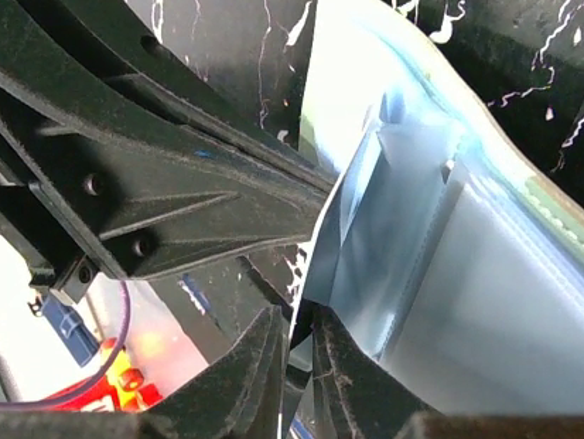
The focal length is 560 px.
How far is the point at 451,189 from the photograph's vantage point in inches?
5.67

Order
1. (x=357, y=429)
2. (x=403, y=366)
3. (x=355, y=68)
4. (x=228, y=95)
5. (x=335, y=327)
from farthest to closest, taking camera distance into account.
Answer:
(x=228, y=95)
(x=403, y=366)
(x=355, y=68)
(x=335, y=327)
(x=357, y=429)

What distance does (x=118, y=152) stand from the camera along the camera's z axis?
0.538ft

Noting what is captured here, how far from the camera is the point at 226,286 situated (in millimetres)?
318

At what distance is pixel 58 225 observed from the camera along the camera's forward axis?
0.188 meters

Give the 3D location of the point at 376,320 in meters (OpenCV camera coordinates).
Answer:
(0.026, 0.031, 0.168)

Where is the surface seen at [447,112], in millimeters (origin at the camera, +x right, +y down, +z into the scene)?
(38, -26, 135)

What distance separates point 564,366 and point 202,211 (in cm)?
11.1

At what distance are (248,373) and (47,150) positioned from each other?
0.330ft

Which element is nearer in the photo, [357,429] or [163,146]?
[357,429]

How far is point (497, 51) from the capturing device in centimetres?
12.9

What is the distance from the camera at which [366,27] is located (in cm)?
15.0

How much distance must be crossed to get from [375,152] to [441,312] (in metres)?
0.053

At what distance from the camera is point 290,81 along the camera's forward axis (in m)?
0.200

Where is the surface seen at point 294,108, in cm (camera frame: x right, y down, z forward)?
(0.1, -4.0, 20.3)

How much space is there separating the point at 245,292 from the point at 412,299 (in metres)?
0.149

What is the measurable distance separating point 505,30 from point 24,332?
285.0 cm

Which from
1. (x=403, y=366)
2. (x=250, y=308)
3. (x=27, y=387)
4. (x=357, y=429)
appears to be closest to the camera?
(x=357, y=429)

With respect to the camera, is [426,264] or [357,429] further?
[426,264]

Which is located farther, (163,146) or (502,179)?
(163,146)

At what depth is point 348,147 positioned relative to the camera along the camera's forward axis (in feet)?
0.540

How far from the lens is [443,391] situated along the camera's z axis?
16.7 centimetres

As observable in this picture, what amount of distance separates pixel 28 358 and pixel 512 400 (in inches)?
108.04
